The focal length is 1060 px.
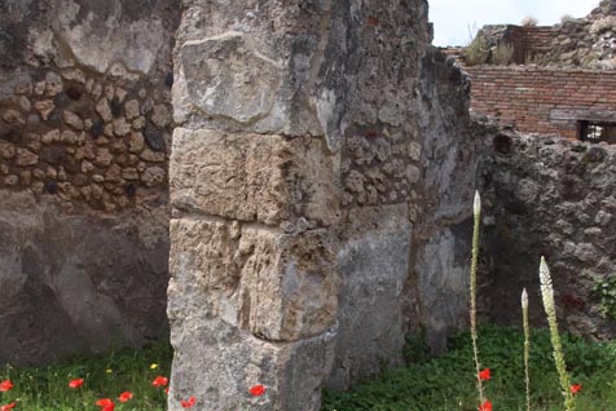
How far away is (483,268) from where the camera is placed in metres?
7.01

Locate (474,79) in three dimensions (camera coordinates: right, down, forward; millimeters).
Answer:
(2258, -1711, 14422)

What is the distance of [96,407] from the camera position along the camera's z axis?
526 cm

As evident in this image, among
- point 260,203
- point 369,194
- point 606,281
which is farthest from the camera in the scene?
point 606,281

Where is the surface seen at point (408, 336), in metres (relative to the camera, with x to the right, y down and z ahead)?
(0.58, 0.76, 6.10)

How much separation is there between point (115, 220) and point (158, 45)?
1.09 m

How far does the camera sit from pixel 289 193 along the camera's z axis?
436 centimetres

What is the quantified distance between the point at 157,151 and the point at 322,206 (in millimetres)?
2124

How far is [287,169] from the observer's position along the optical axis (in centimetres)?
436

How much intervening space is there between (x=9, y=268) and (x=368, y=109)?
91.2 inches

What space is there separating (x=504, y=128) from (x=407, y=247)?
1505mm

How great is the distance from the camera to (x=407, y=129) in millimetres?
5901

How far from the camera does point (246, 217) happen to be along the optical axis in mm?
4462

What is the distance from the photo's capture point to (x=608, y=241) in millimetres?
6722

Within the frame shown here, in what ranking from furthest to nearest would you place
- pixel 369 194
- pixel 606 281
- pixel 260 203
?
1. pixel 606 281
2. pixel 369 194
3. pixel 260 203

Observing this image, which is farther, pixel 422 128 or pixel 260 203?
pixel 422 128

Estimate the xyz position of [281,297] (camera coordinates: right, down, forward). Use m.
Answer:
(-0.11, 0.38, 4.36)

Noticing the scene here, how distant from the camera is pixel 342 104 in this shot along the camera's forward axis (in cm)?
483

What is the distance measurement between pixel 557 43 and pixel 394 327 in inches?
592

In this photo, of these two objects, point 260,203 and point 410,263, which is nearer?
point 260,203

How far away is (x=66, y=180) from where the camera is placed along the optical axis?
631cm

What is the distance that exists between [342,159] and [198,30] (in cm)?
104

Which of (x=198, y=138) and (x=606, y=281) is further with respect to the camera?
(x=606, y=281)
